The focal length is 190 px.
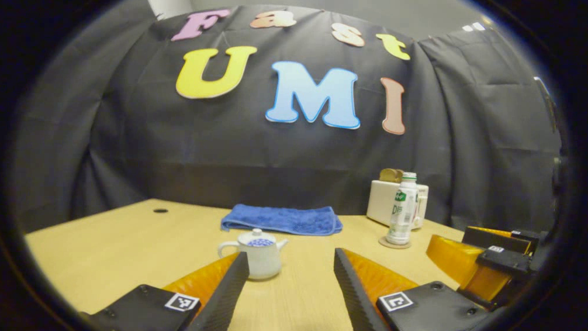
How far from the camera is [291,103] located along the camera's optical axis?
679mm

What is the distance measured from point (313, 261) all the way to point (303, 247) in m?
0.076

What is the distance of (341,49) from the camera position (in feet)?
2.389

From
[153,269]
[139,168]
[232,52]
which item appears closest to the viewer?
[153,269]

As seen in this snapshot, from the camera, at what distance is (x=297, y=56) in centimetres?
70.0

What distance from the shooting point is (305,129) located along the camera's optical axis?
68.0cm

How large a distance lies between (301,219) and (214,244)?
262mm

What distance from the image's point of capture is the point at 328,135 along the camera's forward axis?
68.7 centimetres

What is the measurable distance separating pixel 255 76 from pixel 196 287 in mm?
782

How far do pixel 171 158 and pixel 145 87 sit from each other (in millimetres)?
463

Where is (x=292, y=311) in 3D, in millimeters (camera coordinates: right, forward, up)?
(0, 166, -206)

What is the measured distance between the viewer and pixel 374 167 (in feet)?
2.304

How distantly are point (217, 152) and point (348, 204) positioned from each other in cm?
54.6

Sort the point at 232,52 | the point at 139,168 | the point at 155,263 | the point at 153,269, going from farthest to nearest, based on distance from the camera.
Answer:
the point at 232,52, the point at 139,168, the point at 155,263, the point at 153,269

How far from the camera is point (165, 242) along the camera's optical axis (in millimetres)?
314

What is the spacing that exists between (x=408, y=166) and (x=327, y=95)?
49.7 centimetres

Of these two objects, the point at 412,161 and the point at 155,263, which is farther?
the point at 412,161

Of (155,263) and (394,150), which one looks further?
(394,150)

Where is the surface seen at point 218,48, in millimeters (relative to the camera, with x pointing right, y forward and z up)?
(-344, 665, 640)

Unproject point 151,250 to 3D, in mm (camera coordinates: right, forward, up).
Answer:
(-293, 260, -190)

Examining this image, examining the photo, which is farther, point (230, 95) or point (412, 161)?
point (412, 161)

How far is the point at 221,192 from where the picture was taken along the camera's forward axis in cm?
64.3

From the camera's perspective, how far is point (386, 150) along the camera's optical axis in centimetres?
71.2
